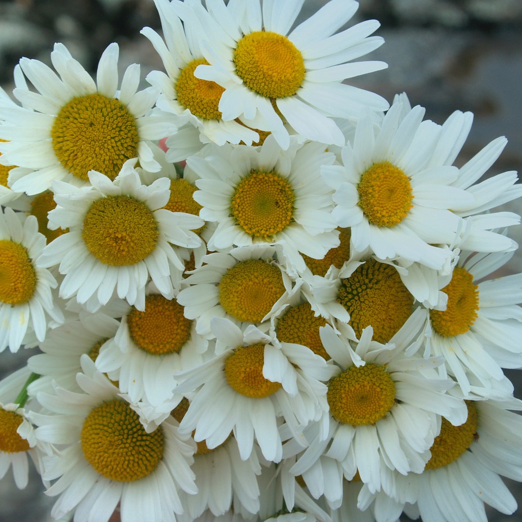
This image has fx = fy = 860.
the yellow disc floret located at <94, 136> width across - 20mm.
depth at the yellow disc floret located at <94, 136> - 200mm.
